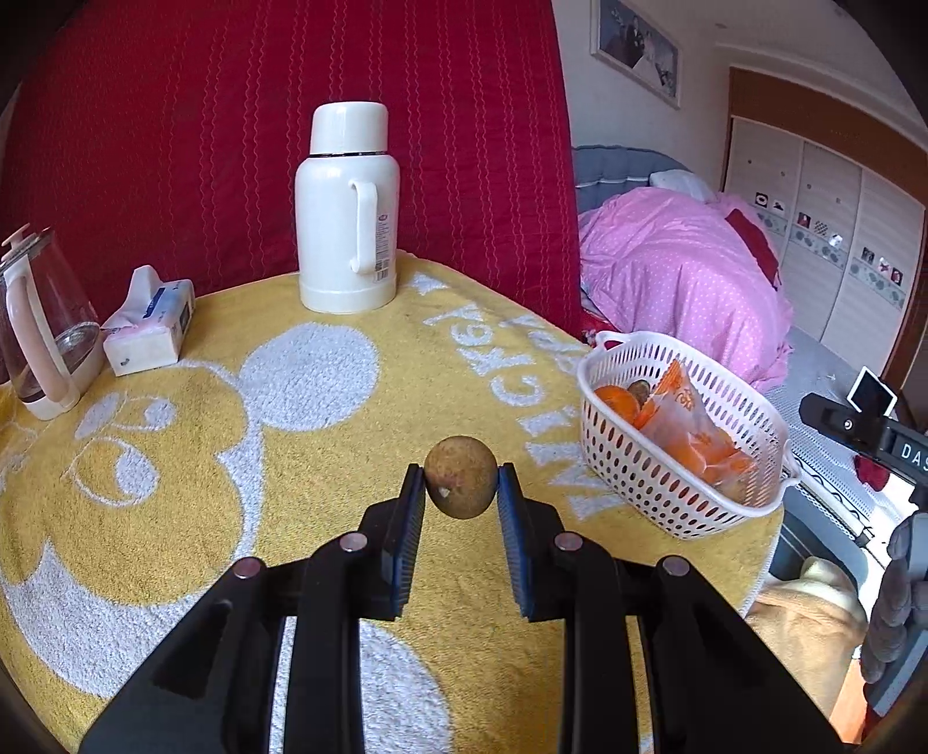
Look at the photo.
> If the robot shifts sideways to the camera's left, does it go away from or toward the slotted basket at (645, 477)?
Away from.
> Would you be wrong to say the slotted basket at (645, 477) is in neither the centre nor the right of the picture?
Yes.
